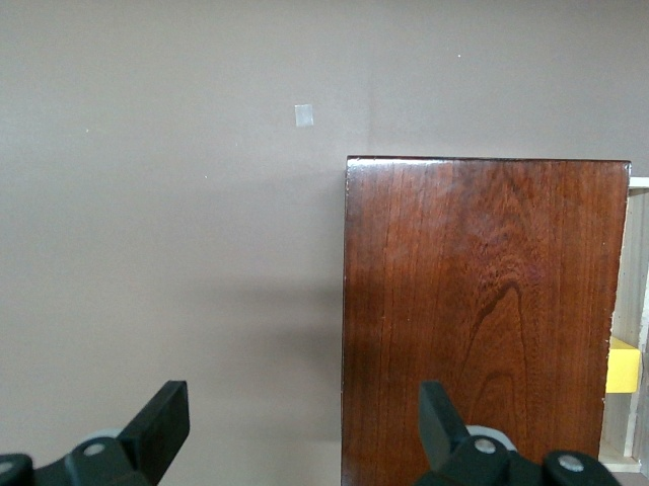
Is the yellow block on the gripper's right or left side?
Right.

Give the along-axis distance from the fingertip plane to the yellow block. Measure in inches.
9.6 inches.

